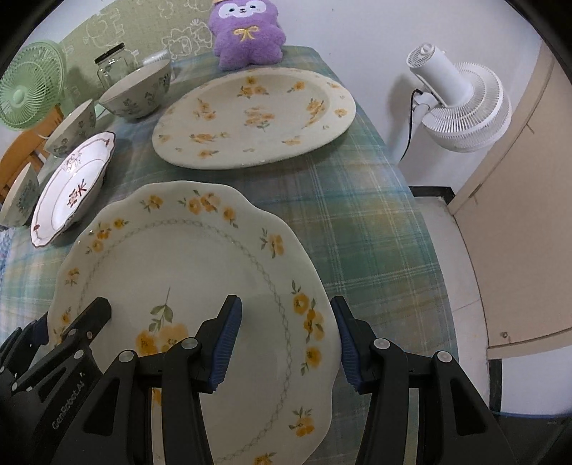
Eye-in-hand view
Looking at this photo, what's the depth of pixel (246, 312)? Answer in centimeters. The camera is 12.0 cm from pixel (246, 312).
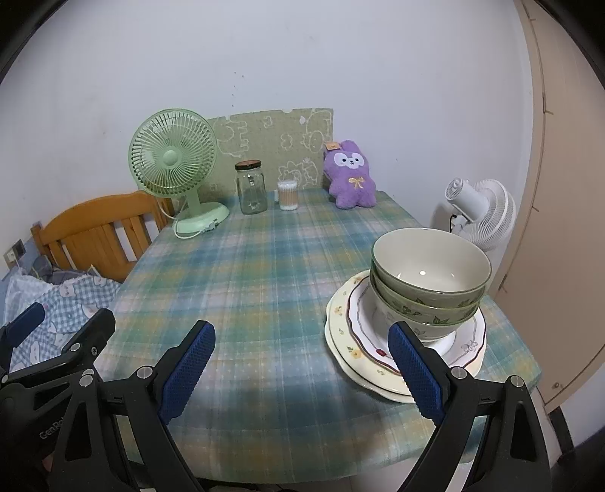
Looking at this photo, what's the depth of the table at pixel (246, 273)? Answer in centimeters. The camera is 40.7 cm from the table at pixel (246, 273).
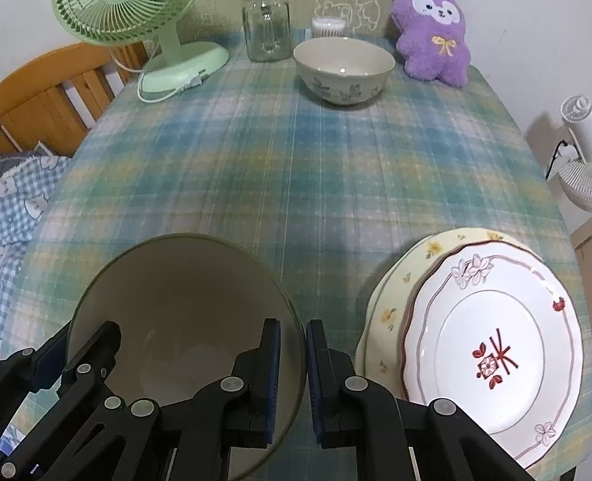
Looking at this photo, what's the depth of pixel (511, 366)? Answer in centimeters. The camera is 15.9 cm from pixel (511, 366).
